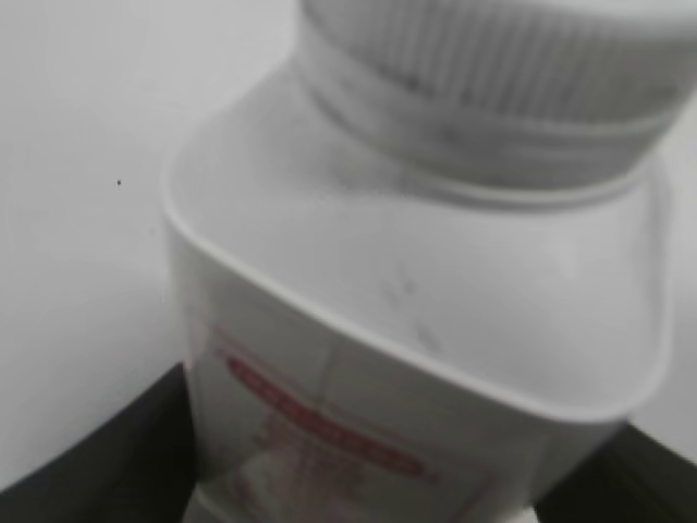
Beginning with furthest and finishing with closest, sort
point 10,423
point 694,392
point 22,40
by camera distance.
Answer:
point 22,40
point 694,392
point 10,423

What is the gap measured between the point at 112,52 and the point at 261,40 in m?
0.063

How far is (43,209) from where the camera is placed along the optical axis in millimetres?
154

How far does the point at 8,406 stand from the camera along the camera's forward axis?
4.61 inches

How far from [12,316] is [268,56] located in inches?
5.91

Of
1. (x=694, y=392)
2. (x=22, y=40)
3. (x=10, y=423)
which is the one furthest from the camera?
(x=22, y=40)

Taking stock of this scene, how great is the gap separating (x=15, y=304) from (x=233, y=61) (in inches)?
5.27

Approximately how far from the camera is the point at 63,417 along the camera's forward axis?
0.387 feet

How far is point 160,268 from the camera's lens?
0.488 feet

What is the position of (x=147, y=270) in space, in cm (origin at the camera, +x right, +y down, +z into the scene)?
(-5.5, 0.7, 14.7)

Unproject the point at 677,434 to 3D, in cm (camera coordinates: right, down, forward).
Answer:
(8.6, 5.0, 14.1)

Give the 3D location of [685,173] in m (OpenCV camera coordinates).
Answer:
(0.144, -0.030, 0.231)

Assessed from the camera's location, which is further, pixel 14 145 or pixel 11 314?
pixel 14 145

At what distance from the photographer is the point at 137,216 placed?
0.521ft

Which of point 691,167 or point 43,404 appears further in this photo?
point 691,167

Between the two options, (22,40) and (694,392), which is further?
(22,40)

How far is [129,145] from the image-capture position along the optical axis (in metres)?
0.178

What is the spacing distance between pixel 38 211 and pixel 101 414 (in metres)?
0.066

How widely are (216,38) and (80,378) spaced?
162mm

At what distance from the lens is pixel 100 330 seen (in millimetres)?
133

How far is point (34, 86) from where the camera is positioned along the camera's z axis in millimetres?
189

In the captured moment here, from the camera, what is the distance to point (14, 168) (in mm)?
162

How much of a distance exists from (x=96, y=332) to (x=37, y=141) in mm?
77
